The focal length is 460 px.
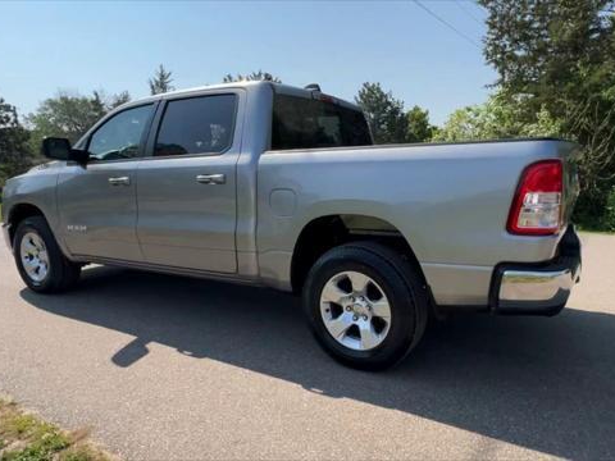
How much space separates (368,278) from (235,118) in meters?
1.60

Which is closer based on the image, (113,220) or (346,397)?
(346,397)

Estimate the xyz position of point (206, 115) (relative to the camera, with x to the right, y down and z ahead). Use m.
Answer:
(-0.82, -0.94, 3.71)

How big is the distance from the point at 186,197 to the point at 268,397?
168cm

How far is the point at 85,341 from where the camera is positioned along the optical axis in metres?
3.59

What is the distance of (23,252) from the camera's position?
4.88 meters

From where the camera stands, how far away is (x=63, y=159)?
4190mm

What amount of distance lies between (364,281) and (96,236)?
8.74ft

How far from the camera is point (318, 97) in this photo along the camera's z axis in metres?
3.99

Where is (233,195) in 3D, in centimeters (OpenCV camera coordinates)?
(-55, -26, 335)

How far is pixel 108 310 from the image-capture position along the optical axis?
4.35 m

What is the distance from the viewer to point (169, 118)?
3.91 metres

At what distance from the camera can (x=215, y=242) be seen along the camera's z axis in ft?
11.5

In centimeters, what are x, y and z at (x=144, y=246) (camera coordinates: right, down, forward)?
(-142, 14, 393)

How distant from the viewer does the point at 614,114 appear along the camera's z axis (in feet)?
47.4

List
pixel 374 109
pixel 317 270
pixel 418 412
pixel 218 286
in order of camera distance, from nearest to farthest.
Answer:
1. pixel 418 412
2. pixel 317 270
3. pixel 218 286
4. pixel 374 109

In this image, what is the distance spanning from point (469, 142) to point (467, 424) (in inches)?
61.4

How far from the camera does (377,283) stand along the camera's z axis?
9.58 ft

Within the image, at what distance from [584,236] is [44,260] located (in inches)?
421

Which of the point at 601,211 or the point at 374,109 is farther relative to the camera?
the point at 374,109

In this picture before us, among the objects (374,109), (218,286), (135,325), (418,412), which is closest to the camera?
(418,412)

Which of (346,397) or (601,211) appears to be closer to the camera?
(346,397)

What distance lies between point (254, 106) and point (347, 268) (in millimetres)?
1419
